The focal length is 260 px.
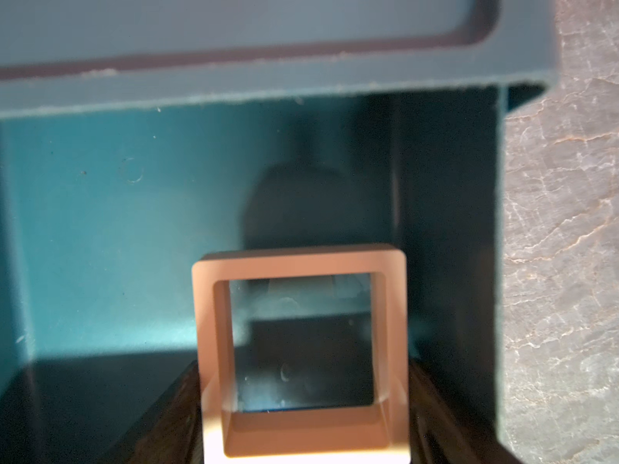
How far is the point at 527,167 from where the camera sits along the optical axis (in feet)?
0.90

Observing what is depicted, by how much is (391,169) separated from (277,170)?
5.1cm

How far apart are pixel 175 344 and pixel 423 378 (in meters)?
0.11

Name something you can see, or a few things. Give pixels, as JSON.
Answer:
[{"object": "held beige box", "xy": [297, 261]}]

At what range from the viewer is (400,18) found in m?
0.05

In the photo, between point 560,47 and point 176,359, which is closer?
point 176,359

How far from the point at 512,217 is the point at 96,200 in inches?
13.64

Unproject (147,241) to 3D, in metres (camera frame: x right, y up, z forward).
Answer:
(-0.074, -0.004, 0.116)

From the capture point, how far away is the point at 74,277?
117 mm

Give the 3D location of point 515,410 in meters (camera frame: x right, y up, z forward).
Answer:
(0.213, -0.172, 0.278)

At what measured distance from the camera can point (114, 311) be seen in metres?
0.12

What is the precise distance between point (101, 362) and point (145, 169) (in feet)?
0.29

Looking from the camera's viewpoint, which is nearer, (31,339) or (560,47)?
(31,339)

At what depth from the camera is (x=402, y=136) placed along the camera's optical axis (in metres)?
0.11

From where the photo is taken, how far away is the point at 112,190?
11.3 centimetres

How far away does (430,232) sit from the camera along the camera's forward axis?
0.301 feet

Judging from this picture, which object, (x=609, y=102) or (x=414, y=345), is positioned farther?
(x=609, y=102)

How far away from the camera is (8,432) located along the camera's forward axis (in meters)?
0.11
